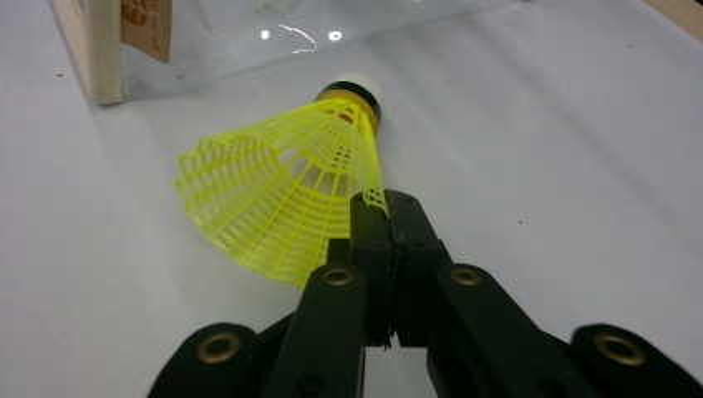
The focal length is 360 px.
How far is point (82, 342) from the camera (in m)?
0.105
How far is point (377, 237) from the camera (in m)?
0.078
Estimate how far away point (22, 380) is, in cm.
9.9
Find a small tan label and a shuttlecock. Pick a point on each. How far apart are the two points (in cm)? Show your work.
Small tan label: at (153, 25), depth ≈ 12.6 cm
Shuttlecock: at (274, 174), depth ≈ 10.9 cm
Gap across the image ≈ 7.1 cm
Depth gap = 12.6 - 10.9 = 1.7 cm
Distance = sqrt(gap across the image^2 + depth gap^2) = sqrt(7.1^2 + 1.7^2) = 7.3 cm
